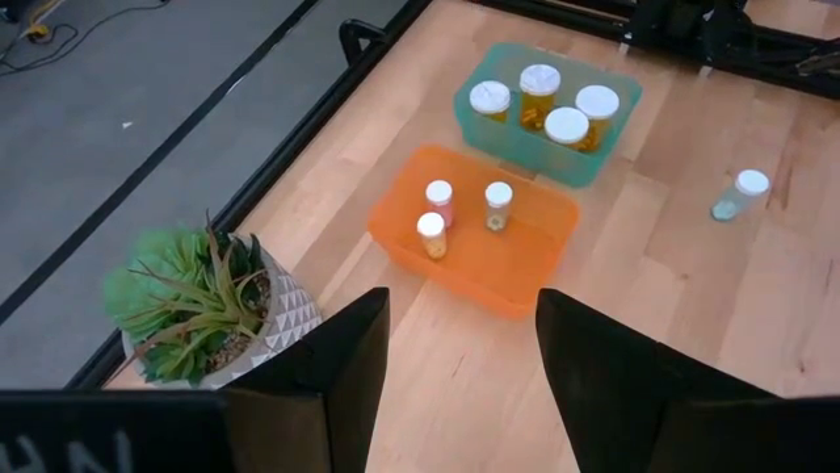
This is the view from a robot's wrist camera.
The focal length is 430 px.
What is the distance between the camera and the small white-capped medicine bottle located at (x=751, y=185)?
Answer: ~16.0 in.
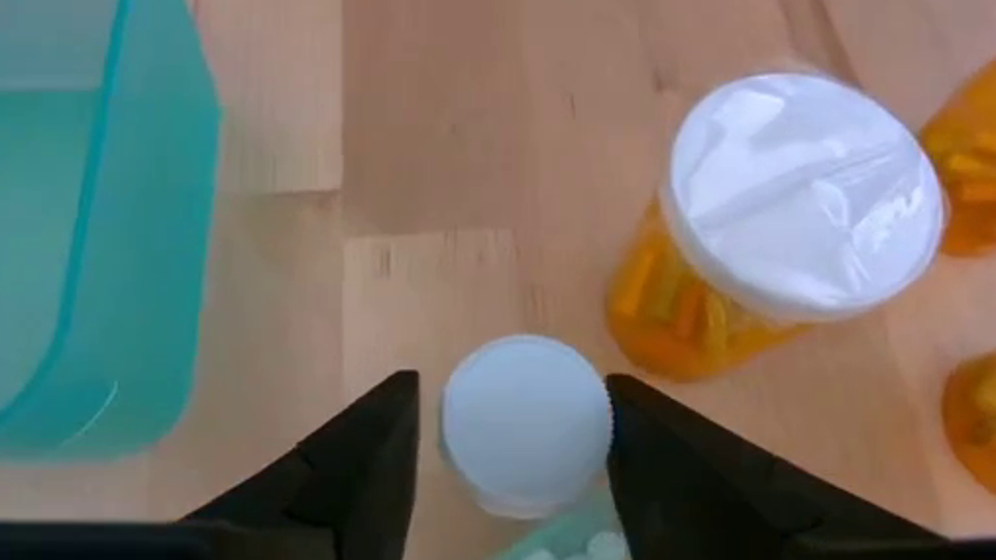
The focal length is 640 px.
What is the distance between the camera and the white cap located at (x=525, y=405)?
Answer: ~3.8 in.
